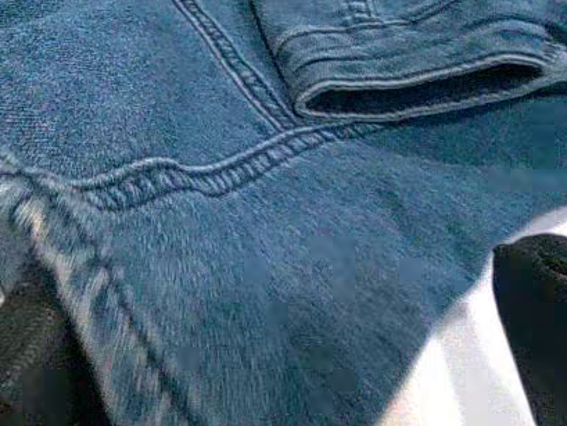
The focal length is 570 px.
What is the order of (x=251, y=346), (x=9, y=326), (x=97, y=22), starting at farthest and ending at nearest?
(x=97, y=22)
(x=251, y=346)
(x=9, y=326)

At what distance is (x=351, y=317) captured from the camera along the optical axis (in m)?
0.12

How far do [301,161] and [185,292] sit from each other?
7.9 centimetres

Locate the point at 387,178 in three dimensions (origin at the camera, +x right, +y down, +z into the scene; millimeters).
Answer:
(30, -10, 165)

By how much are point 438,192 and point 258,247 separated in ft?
0.22

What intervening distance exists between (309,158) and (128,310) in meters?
0.10

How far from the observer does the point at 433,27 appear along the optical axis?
0.20m

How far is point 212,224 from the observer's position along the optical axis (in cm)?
11.8

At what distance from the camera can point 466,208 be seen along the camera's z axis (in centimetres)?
16.6

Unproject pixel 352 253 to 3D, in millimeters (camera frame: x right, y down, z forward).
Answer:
(17, 10, 139)

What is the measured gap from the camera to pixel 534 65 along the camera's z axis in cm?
19.4

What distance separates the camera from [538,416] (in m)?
0.09

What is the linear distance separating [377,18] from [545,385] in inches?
6.16

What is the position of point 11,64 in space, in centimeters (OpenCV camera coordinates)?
(-5.4, -3.0, 11.0)

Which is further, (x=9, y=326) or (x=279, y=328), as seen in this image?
(x=279, y=328)

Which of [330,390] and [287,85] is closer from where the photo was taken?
[330,390]

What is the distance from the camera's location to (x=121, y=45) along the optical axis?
0.14 m

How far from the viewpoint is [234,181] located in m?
0.14

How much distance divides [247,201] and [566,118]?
0.452 ft

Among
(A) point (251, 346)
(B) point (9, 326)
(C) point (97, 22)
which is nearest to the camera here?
(B) point (9, 326)

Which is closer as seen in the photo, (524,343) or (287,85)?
(524,343)

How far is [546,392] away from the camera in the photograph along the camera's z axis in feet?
0.28

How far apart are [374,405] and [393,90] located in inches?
4.29
